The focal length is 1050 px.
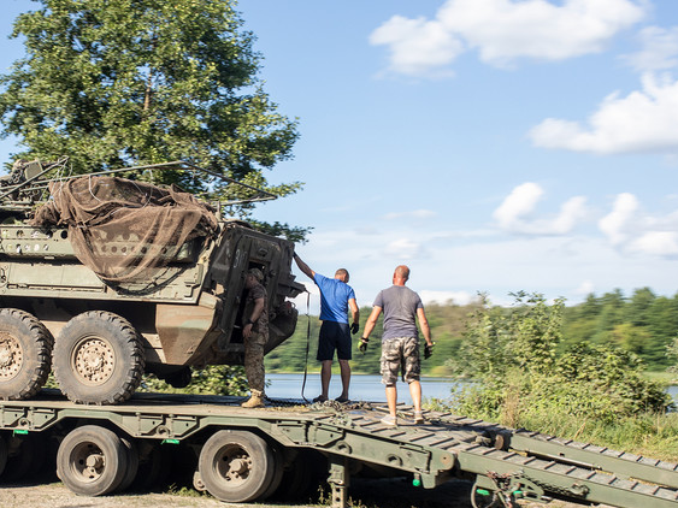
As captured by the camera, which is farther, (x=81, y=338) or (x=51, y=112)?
(x=51, y=112)

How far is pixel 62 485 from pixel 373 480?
396 centimetres

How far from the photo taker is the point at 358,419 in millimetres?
11176

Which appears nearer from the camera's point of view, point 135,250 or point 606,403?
point 135,250

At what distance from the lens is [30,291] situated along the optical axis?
40.4 feet

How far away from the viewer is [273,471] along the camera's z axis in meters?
11.2

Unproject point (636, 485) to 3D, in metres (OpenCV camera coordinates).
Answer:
(2.82, 2.22, 10.55)

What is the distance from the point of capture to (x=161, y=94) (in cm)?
2215

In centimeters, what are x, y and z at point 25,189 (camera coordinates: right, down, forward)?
(-402, -82, 1311)

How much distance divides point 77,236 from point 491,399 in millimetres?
10170

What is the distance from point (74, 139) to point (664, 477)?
14.6 meters

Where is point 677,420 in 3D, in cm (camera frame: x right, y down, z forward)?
(550, 272, 1811)

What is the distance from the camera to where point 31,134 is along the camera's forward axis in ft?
72.3

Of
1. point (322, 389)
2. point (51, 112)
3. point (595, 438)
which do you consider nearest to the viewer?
point (322, 389)

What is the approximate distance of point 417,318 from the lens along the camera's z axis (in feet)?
39.0

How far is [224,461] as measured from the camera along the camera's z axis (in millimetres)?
11496

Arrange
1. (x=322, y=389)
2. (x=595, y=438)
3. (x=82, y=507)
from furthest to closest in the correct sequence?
(x=595, y=438) → (x=322, y=389) → (x=82, y=507)

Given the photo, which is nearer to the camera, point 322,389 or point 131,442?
point 131,442

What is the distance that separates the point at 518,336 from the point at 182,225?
1209 centimetres

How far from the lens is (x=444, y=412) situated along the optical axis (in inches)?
579

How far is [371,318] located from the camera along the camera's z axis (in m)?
11.9

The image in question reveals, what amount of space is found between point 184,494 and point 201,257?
2696 mm

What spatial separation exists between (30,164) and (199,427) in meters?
4.55
